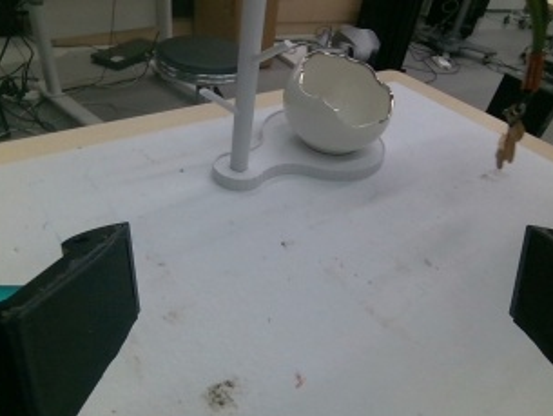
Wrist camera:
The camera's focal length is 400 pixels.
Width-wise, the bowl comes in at 12.7 cm.
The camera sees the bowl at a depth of 49.9 cm.
